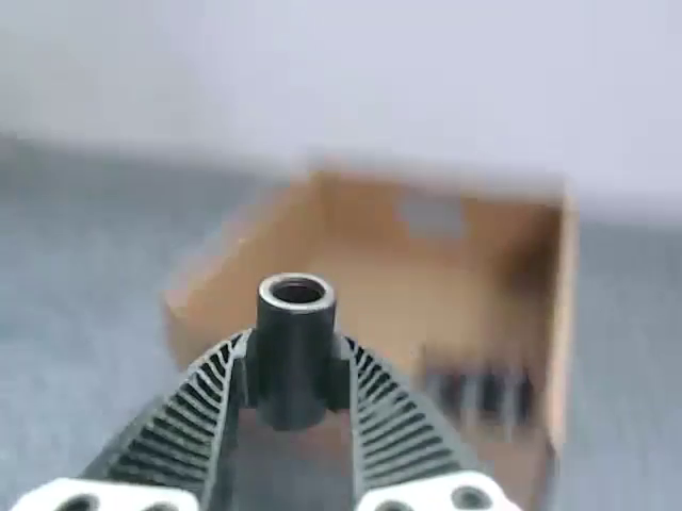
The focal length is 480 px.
[request] Find the depth of point 330,88.
Options: 15 cm | 8 cm | 27 cm | 48 cm
[reply] 48 cm
[request] is point 345,49 closer than 60 cm to the camera
Options: Yes | No
[reply] Yes
[request] For this image, determine the depth of point 78,322.
Options: 33 cm | 17 cm
[reply] 33 cm
[request] Point 654,287 and point 103,407: which is further from the camera?
Options: point 103,407 | point 654,287
[reply] point 654,287
[request] What's the depth to point 30,320?
Options: 7 cm | 16 cm | 71 cm | 33 cm
[reply] 33 cm
